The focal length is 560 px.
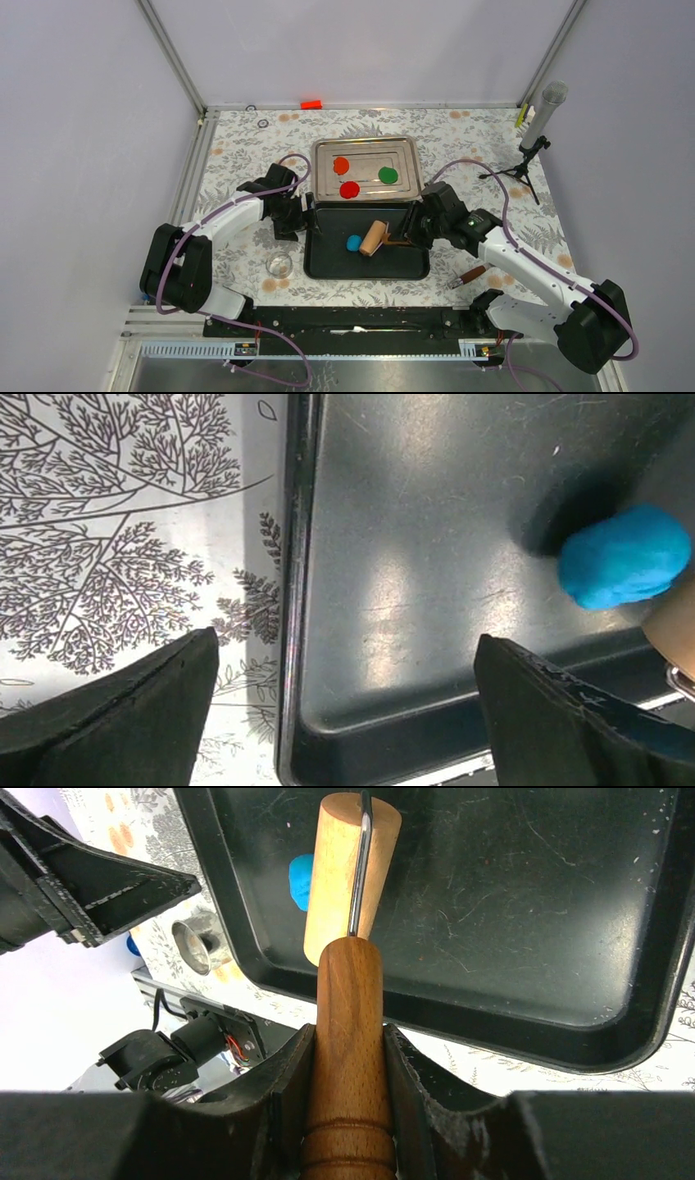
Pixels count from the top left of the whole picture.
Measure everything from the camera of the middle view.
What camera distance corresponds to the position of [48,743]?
0.247 ft

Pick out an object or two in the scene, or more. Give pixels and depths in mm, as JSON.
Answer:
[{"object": "dough", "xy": [624, 557], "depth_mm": 202}]

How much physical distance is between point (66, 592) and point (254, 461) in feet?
0.21

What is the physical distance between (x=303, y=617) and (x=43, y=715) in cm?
10.0

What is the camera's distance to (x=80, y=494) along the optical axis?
0.14m

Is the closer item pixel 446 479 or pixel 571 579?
pixel 446 479

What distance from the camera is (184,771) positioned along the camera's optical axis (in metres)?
0.13

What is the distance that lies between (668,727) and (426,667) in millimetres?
163

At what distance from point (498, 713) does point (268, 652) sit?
96 mm

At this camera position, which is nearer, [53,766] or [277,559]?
[53,766]

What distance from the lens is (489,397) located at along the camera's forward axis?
0.17m

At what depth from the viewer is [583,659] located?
0.30 metres

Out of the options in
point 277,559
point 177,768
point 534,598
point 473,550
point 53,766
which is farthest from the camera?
point 534,598

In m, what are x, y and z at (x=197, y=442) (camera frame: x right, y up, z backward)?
(-0.039, 0.038, -0.143)

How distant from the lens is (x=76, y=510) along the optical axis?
5.60 inches

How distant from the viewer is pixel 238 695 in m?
0.21

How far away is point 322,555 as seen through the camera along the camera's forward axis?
18.3 cm

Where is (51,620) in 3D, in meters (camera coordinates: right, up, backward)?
(-0.085, -0.009, -0.159)
